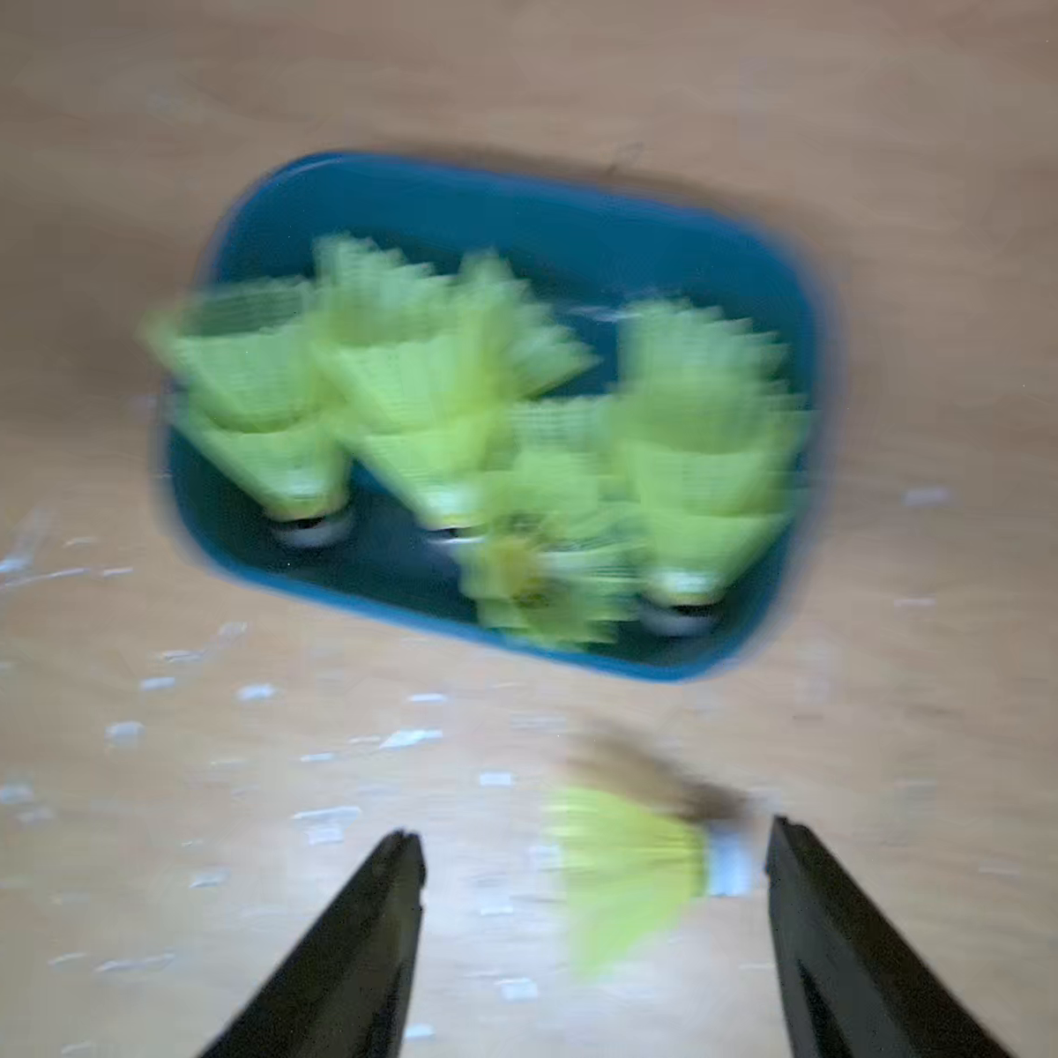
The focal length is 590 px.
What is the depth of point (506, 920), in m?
0.256
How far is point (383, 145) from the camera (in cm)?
31.3
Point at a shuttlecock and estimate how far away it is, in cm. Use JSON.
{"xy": [226, 339], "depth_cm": 21.0}
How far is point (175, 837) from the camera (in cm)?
27.1
